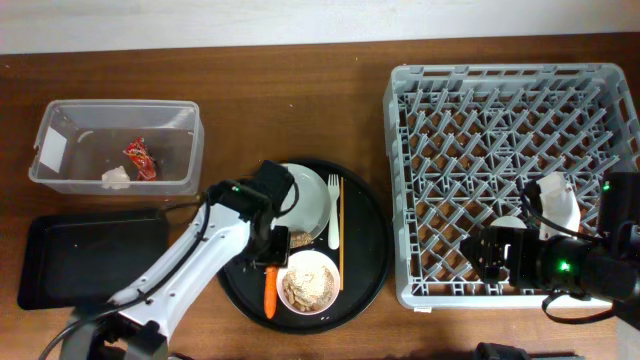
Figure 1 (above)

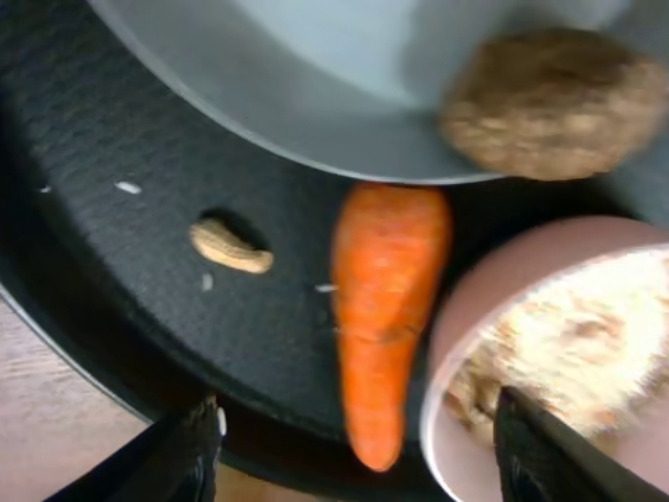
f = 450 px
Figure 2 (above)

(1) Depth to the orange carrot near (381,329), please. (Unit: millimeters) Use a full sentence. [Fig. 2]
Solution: The depth of the orange carrot near (381,329) is 141 millimeters.
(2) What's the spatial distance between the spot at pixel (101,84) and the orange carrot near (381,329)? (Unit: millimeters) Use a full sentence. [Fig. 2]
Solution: The 3D distance between the spot at pixel (101,84) and the orange carrot near (381,329) comes to 112 millimeters.
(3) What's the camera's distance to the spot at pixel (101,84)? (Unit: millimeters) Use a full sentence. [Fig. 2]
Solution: The distance from the camera to the spot at pixel (101,84) is 138 millimeters.
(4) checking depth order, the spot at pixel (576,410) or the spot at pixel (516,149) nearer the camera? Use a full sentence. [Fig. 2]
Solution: Looking at the spot at pixel (576,410) and the spot at pixel (516,149), the camera sits closer to the spot at pixel (516,149).
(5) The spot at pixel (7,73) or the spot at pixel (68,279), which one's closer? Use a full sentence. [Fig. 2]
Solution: For the spot at pixel (68,279) versus the spot at pixel (7,73), closer to the camera is the spot at pixel (7,73).
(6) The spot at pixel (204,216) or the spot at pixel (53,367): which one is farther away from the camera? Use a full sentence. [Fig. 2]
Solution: Of the spot at pixel (204,216) and the spot at pixel (53,367), the one farther from the camera is the spot at pixel (53,367).
